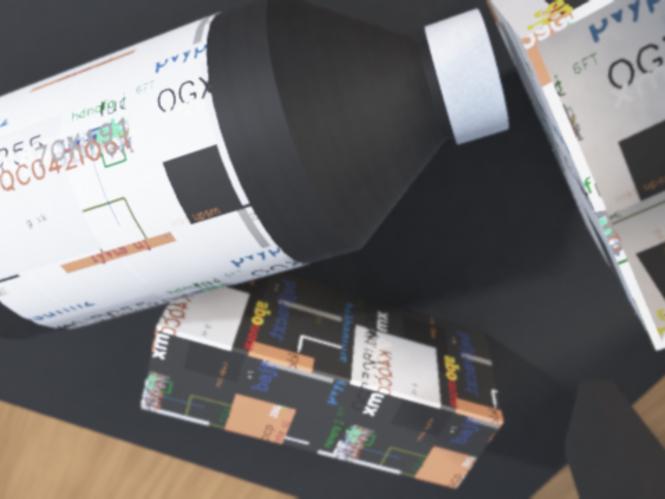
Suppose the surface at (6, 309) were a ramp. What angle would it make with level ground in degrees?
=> 17
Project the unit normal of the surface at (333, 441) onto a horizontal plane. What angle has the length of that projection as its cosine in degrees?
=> 90
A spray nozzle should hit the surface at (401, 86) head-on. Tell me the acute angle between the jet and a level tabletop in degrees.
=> 46
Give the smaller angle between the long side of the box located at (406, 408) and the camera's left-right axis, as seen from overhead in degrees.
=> 17
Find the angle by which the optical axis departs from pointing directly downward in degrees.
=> 33
